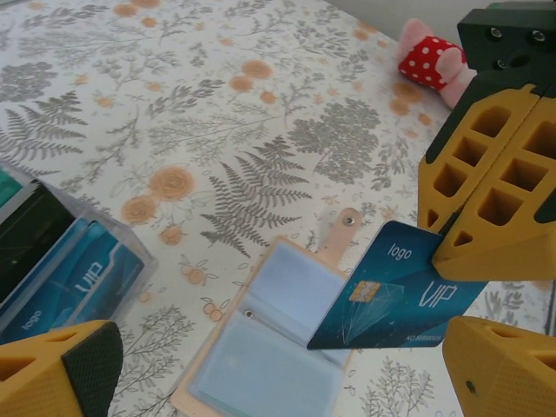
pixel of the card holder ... column 261, row 347
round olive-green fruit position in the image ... no round olive-green fruit in view
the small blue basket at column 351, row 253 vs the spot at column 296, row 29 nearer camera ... small blue basket not found
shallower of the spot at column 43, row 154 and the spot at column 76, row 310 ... spot at column 76, row 310
